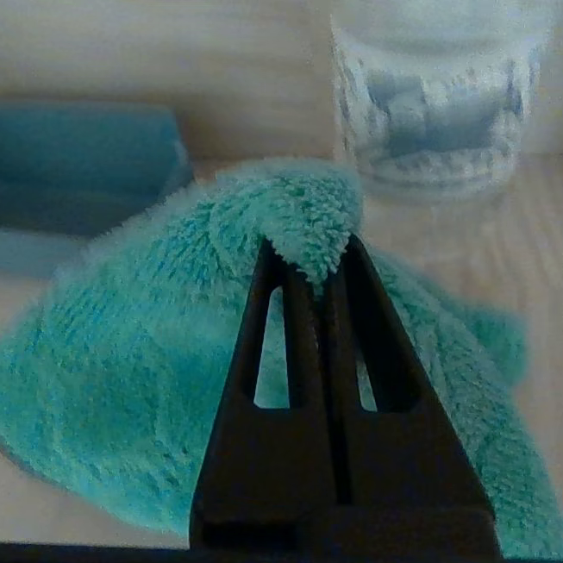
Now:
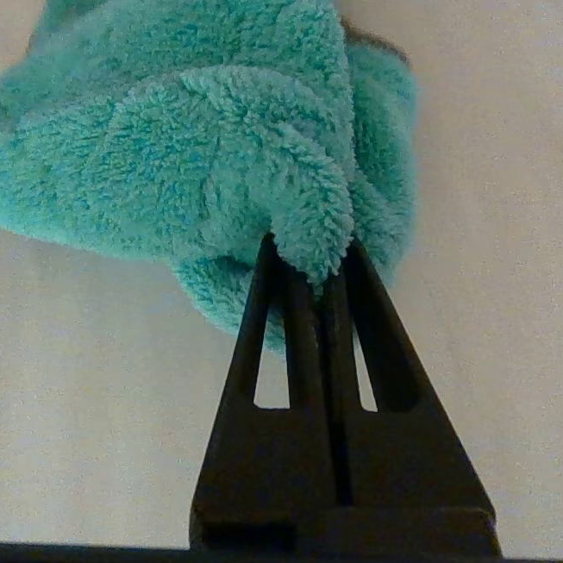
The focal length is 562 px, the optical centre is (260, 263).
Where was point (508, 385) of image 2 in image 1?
out of view
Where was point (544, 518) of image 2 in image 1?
out of view
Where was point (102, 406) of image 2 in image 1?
out of view
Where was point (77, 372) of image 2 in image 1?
out of view
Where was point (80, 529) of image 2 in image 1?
out of view
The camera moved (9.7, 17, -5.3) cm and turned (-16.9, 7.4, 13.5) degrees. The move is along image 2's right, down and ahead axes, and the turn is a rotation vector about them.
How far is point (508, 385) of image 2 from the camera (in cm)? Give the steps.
Match in image 1: out of view, so can't triangulate
Depth by eye ≈ 14.5 cm
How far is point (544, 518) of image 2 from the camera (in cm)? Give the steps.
Match in image 1: out of view, so can't triangulate
Depth by eye ≈ 13.3 cm
